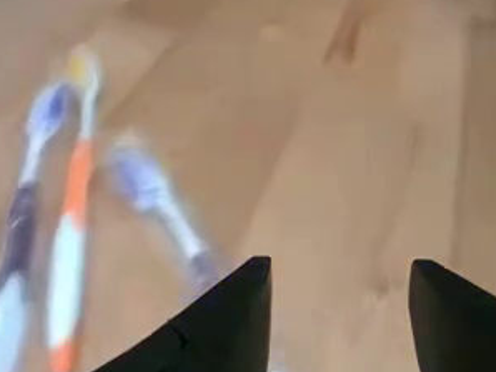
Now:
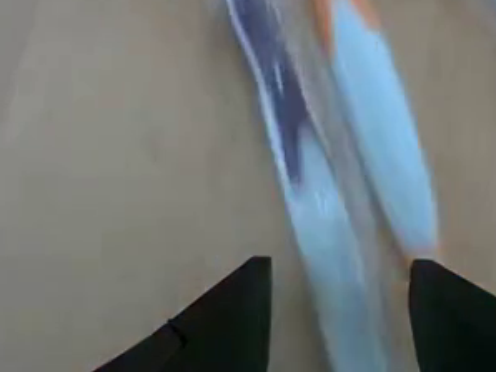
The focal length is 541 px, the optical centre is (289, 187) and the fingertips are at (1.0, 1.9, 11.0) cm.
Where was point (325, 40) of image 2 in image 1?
[52, 234]
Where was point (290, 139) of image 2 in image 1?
[3, 278]
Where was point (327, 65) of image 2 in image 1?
[47, 247]
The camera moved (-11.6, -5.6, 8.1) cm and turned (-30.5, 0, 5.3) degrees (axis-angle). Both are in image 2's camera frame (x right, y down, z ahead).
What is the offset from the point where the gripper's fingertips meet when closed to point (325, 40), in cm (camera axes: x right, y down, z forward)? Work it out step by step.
In image 1: (52, 234)
Lens distortion: small
With the camera's turn undone = (52, 234) rotated by (30.5, 0, -5.3) degrees = (22, -45)
Parallax in x = 22 − 325 = -303 px
Pixels from centre = 22 − 289 = -267 px
Depth = (focal length × move right − pixels from centre × move ahead) / parallax = (541 × (-11.6) − (-267) × 8.1) / (-303) = (-6275.6 − (-2162.7)) / (-303) = -4112.9 / (-303) = 13.6 cm
Right of the camera = (x − centre x) × depth / focal length = (325 − 289) × 13.6 / 541 = 0.9 cm
Down from the camera = (y − centre y) × depth / focal length = (40 − 187) × 13.6 / 541 = -3.7 cm
Offset = (right, down, depth) − fingertips = (0.9, -3.7, 13.6) − (1.0, 1.9, 11.0) = (-0.1, -5.6, 2.6) cm
Between the fingers? no
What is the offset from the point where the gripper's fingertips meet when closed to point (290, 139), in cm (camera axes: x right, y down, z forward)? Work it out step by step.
In image 1: (3, 278)
Lens distortion: small
With the camera's turn undone = (3, 278) rotated by (30.5, 0, -5.3) degrees = (-13, 9)
Parallax in x = -13 − 290 = -303 px
Pixels from centre = -13 − 289 = -302 px
Depth = (focal length × move right − pixels from centre × move ahead) / parallax = (541 × (-11.6) − (-302) × 8.1) / (-303) = (-6275.6 − (-2446.2)) / (-303) = -3829.4 / (-303) = 12.6 cm
Right of the camera = (x − centre x) × depth / focal length = (290 − 289) × 12.6 / 541 = 0.0 cm
Down from the camera = (y − centre y) × depth / focal length = (139 − 187) × 12.6 / 541 = -1.1 cm
Offset = (right, down, depth) − fingertips = (0.0, -1.1, 12.6) − (1.0, 1.9, 11.0) = (-1.0, -3.0, 1.6) cm
Between the fingers? no
